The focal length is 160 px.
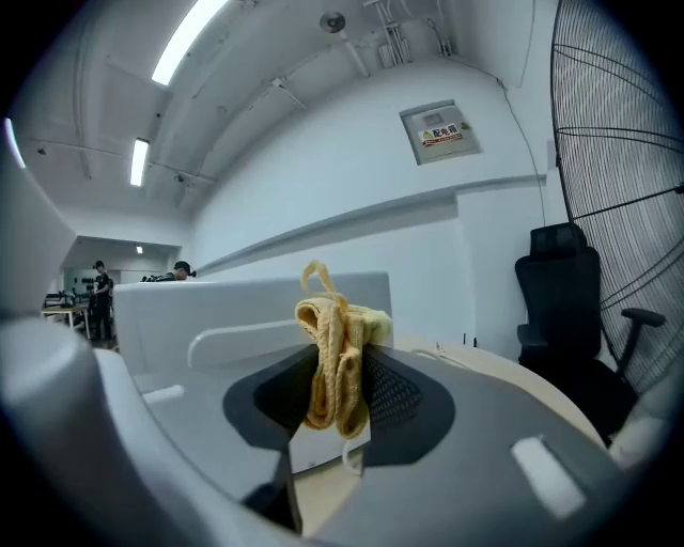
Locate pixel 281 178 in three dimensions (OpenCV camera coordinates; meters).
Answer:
(-0.631, -0.927, 1.492)

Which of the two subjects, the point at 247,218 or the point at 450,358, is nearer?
the point at 450,358

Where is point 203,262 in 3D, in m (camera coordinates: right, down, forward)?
(-2.650, -0.118, 2.526)

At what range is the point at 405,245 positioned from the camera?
1.050 meters

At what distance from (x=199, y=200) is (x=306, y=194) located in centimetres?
362.5

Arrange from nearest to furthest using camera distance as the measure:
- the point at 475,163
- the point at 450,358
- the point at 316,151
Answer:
the point at 450,358 → the point at 475,163 → the point at 316,151

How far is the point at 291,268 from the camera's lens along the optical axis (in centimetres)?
154.4

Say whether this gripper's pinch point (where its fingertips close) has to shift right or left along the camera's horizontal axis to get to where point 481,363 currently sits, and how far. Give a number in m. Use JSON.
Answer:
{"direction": "right", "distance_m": 0.361}

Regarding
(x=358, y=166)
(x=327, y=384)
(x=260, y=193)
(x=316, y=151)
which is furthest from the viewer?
(x=260, y=193)

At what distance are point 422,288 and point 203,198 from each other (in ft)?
14.765

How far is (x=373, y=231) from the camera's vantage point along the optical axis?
3.813ft

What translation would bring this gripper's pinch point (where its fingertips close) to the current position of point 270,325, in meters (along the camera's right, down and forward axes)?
(-0.055, -0.004, 0.022)

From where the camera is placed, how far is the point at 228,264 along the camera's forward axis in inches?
87.73

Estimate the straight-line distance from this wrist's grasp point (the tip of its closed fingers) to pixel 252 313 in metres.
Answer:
0.072

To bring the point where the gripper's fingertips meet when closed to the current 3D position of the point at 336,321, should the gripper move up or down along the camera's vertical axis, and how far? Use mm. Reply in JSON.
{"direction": "up", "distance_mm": 23}

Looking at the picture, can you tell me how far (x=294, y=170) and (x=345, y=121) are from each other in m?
0.665

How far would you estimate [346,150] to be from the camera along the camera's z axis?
1.136 m

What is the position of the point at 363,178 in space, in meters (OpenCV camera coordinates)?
(0.150, -0.636, 1.058)

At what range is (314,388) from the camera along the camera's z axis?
84mm

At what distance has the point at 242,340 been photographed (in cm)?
11.5

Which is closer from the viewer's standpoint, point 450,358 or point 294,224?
point 450,358

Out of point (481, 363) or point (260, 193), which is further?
point (260, 193)

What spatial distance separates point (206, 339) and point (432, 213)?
119.1 cm

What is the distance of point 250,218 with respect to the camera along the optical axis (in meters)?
1.724

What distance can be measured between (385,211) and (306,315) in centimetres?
115.2

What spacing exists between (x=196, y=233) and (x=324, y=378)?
4.500 metres

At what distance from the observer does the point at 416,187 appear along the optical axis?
88.4 centimetres
